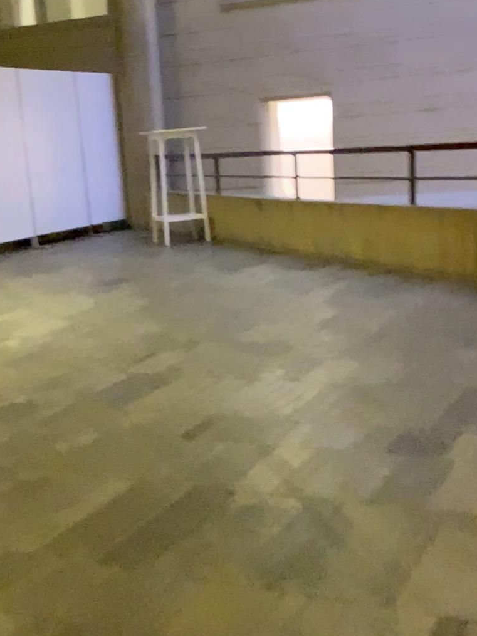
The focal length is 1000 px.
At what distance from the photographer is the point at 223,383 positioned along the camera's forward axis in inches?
170

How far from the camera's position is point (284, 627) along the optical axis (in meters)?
2.18

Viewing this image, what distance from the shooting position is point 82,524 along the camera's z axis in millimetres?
2859

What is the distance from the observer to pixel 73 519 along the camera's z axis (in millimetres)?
2902

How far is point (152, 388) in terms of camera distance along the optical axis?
4.32m

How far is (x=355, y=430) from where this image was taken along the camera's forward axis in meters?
3.57

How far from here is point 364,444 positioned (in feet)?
11.2

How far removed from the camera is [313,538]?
2.66m

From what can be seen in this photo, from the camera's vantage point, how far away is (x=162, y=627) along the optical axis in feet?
7.24
